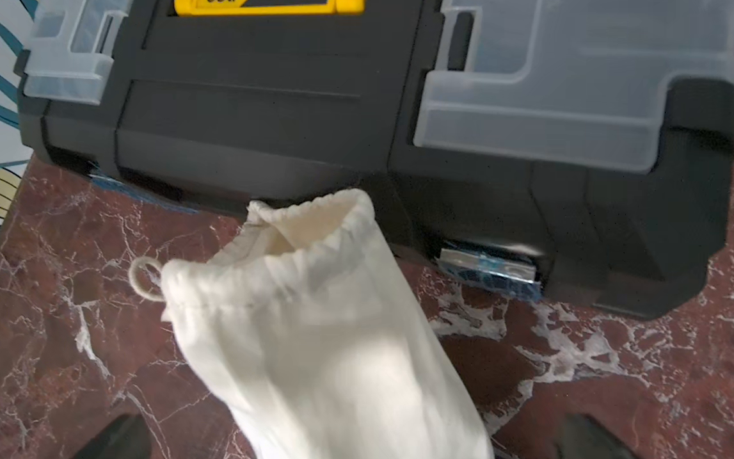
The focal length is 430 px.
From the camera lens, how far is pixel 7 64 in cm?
55.5

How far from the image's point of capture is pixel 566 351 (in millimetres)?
304

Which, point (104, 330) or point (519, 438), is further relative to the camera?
point (104, 330)

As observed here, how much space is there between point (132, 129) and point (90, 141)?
43mm

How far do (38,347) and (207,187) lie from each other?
0.41m

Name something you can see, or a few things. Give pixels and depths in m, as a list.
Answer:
- toolbox (378, 78): 0.178 m

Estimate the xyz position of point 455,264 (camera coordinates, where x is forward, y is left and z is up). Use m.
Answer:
(0.200, -0.040, -0.014)

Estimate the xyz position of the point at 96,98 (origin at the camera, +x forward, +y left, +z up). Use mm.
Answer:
(242, 159, 72)

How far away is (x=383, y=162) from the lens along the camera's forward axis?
174 mm

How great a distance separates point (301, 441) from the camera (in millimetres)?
134

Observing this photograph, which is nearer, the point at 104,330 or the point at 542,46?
the point at 542,46

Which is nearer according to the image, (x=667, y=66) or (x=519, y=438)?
(x=667, y=66)

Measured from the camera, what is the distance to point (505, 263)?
191mm

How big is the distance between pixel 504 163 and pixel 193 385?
36.3 centimetres

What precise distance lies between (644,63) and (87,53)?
0.29 m

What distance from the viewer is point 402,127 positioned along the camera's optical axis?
0.565 feet

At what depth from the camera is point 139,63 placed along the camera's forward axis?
0.23m

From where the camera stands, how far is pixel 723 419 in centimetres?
27.1
